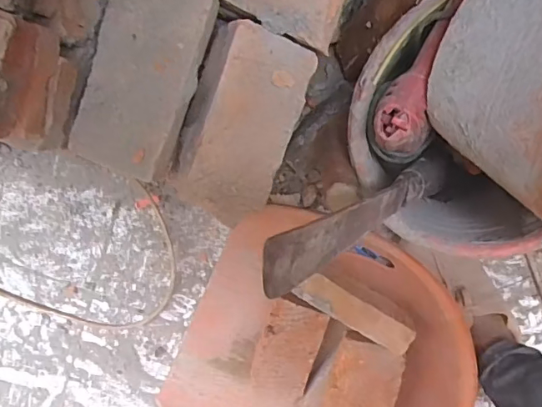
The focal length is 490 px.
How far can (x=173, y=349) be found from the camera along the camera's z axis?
0.800 metres

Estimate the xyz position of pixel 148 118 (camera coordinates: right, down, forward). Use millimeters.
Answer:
(-117, -80, 462)

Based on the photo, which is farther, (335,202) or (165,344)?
(165,344)

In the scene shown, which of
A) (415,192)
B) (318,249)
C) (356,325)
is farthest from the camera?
(356,325)

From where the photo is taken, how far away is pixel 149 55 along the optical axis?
452mm

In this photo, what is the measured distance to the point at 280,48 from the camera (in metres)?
0.483

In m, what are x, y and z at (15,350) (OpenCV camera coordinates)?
(-0.436, 0.251, 0.832)

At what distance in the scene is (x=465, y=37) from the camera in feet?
1.298

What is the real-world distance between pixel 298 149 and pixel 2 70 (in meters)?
0.401

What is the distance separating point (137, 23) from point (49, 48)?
9.0cm

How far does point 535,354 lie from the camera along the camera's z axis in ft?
2.128

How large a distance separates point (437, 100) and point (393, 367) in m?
0.392

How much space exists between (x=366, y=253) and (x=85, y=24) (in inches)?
18.97

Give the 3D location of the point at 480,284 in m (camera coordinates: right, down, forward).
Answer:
(0.295, 0.114, 0.686)

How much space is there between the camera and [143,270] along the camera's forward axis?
2.549 ft

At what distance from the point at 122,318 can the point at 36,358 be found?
0.181 meters

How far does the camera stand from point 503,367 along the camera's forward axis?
0.631 metres

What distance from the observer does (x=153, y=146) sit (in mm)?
466

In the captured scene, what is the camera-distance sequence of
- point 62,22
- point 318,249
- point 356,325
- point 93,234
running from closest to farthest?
point 318,249 < point 62,22 < point 356,325 < point 93,234

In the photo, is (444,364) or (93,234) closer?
(444,364)

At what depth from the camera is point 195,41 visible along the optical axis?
44.9 cm

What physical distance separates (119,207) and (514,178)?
0.575 metres
